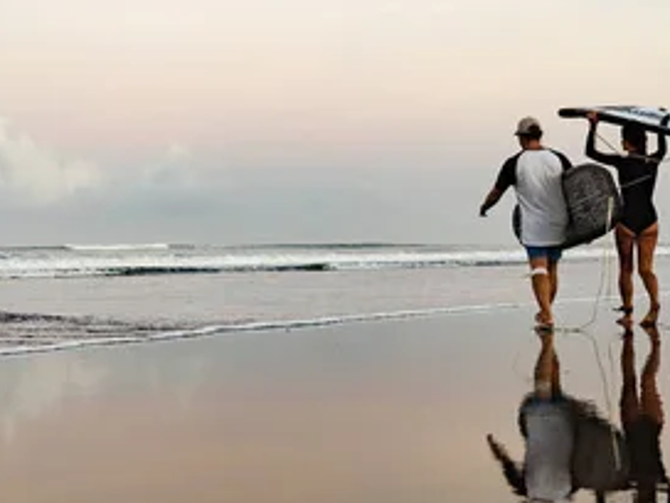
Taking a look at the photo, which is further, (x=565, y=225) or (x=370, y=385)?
(x=565, y=225)

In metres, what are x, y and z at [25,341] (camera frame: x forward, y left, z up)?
(12.39, 3.37, -0.98)

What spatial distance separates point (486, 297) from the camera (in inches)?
843

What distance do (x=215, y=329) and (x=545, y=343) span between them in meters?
3.89

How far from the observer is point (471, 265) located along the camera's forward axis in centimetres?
4130

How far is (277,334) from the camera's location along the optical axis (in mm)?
13154

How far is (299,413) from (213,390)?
1.24 m

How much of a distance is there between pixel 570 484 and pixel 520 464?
490mm

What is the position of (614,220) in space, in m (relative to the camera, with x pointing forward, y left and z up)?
(13.61, -3.18, 0.34)

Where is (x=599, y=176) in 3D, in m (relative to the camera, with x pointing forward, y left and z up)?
(13.59, -3.01, 0.85)

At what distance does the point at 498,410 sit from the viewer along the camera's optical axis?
7.48m

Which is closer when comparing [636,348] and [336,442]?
[336,442]

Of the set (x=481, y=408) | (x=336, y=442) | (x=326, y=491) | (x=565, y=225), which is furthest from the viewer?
(x=565, y=225)

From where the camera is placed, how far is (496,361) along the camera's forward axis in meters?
10.5

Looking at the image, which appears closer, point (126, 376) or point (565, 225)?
point (126, 376)

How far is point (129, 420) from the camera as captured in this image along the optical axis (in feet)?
22.7

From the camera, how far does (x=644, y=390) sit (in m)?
8.38

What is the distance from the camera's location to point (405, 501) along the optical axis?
4.75 meters

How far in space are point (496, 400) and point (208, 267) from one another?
31810 millimetres

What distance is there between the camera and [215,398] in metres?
7.88

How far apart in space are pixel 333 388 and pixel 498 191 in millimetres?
5950

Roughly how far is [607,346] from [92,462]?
24.0 ft

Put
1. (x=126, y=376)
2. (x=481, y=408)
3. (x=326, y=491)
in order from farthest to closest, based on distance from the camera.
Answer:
1. (x=126, y=376)
2. (x=481, y=408)
3. (x=326, y=491)
